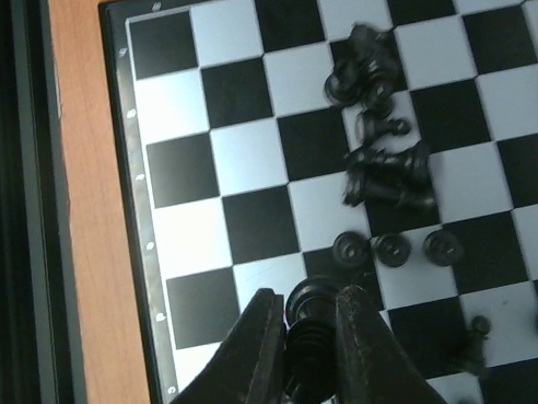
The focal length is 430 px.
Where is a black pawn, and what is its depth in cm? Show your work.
Pixel: (392, 246)
Endpoints: (380, 237), (405, 262)
Apparent span = √((405 - 380)² + (262 - 237)²) = 35 px
True span ≈ 1.5 cm
Distance from the camera = focal length × true span / apparent span = 430 × 1.5 / 35 = 18.4 cm
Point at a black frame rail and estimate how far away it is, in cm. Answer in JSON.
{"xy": [16, 349], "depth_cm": 21.7}
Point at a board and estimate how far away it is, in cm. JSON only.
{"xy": [233, 142], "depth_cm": 20.0}
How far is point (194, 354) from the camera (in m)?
0.187
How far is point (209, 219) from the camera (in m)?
0.195
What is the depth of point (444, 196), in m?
0.192
